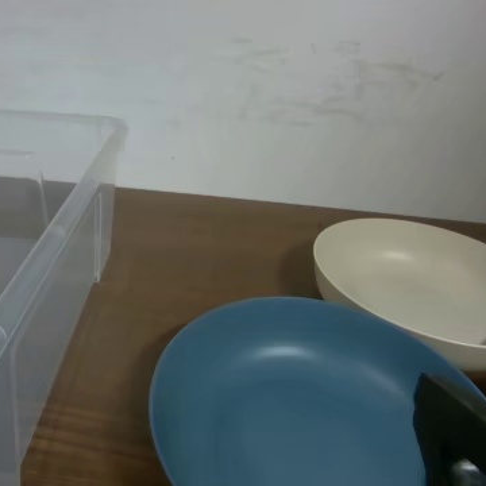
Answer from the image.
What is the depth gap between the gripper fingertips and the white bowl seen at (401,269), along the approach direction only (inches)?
Around 13.6 in to go.
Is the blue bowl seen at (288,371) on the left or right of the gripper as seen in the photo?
Easy: right.
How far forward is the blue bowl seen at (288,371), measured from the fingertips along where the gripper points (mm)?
I'd say 189 mm.
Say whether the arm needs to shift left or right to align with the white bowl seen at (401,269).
Easy: right.
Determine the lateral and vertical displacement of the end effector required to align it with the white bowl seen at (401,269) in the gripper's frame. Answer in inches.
Go 9.2 in to the right and 6.0 in down.
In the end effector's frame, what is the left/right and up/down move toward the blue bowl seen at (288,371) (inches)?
To line the gripper up with the blue bowl seen at (288,371) in its own frame, it should move 3.1 in to the right and 6.2 in down.
